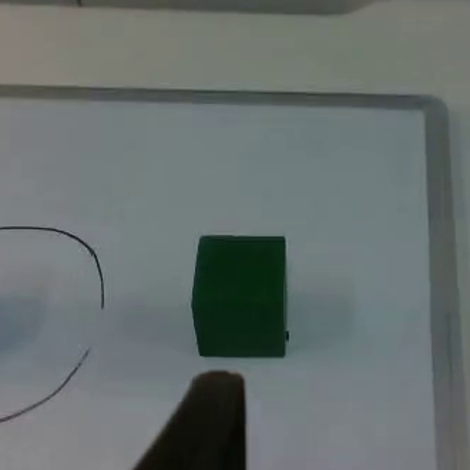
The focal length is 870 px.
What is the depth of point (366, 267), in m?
0.531
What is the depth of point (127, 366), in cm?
48.5
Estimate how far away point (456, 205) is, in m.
0.570
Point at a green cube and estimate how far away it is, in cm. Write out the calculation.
Location: (241, 269)
Opposite edges: (239, 237), (239, 356)
Span in pixels = 356 - 237 = 119 px
Real span: about 6.7 cm
Depth = focal length * real span / span in pixels = 870 * 6.7 / 119 = 49.0 cm
